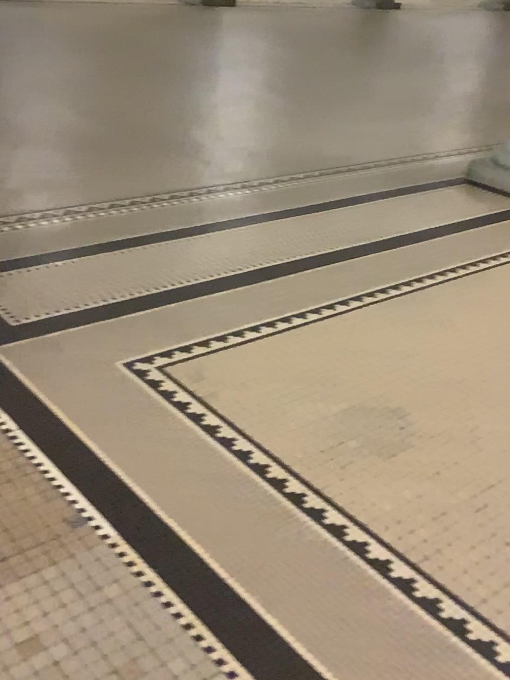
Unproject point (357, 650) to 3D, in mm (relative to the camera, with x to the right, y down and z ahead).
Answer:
(224, 670, 1908)

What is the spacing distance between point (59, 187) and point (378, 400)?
2.51 meters

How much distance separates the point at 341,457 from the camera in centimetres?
257

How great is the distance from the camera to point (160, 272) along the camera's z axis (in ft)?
12.2

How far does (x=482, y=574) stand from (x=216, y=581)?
0.65 metres

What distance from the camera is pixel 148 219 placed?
170 inches

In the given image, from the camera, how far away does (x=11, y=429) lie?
256cm

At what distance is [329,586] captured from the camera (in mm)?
2082

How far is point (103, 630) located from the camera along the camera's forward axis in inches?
75.5

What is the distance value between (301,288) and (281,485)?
4.55 ft

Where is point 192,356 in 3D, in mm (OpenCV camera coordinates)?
(-218, 57, 3043)

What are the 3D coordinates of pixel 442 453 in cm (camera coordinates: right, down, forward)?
(57, 34, 262)

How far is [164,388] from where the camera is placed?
111 inches

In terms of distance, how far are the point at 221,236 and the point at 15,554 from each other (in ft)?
7.68

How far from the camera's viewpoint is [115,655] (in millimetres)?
1861

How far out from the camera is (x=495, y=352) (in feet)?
10.6

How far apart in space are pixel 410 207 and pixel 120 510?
3.03m
